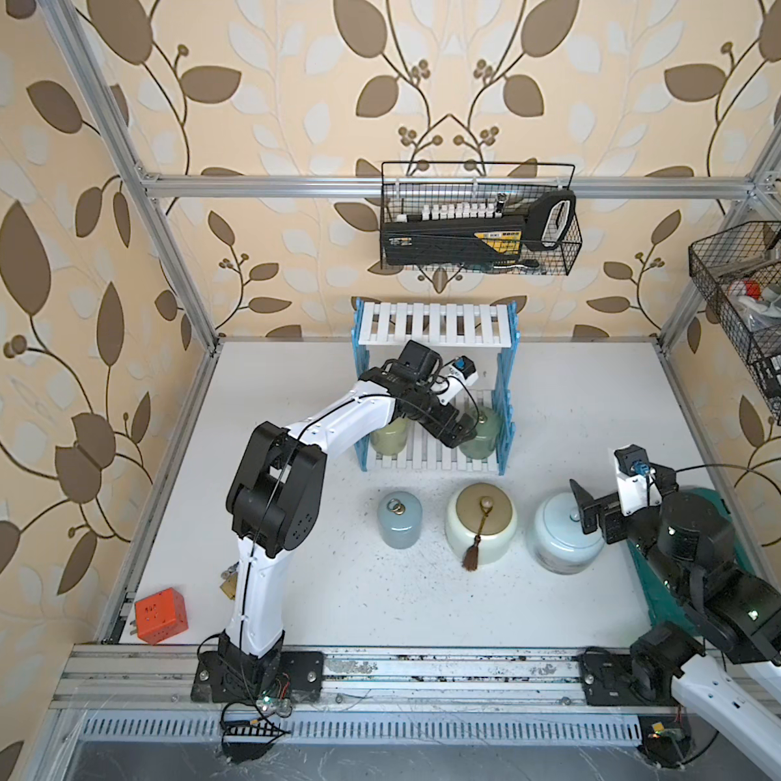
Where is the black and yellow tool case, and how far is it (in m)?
(547, 226), 0.884 m
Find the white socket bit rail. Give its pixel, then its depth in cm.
(430, 213), 84.5 cm
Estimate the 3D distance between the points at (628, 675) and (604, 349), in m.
0.742
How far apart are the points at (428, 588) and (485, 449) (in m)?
0.289
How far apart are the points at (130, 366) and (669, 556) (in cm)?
95.7
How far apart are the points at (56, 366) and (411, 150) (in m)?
0.705
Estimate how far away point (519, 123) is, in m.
0.858
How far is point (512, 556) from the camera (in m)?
0.883
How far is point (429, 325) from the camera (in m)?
1.182
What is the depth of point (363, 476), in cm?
98.8
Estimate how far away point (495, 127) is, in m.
0.868
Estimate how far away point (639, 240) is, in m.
1.047
